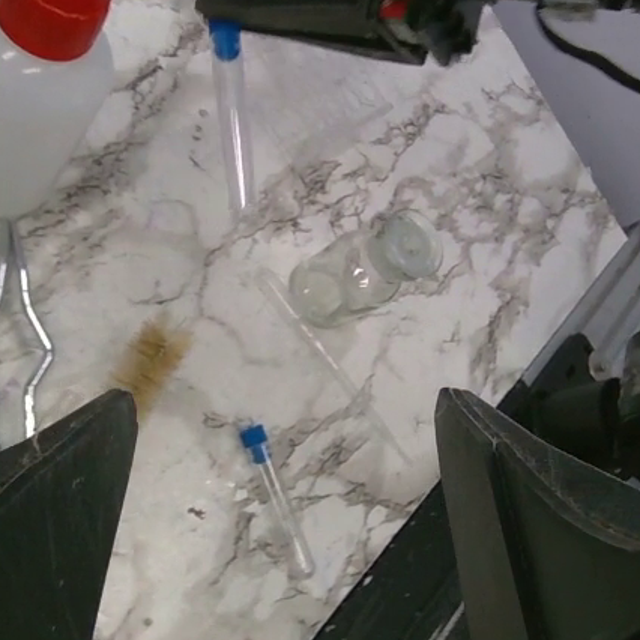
Q: To drag the blue cap at [223, 29] away from the bottle at [347, 280], should I pull it rightward in the picture? Format: JSON
A: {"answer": "no"}
Q: If the gripper ignored the item closer to the image's top edge, which of the blue cap at [223, 29] or the bottle at [347, 280] would it pick? Format: JSON
A: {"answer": "the bottle"}
Q: To make the bottle at [347, 280] bump the blue cap at [223, 29] by a sideways shove, should the shove go leftward or rightward, as the camera sees it? Format: JSON
A: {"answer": "leftward"}
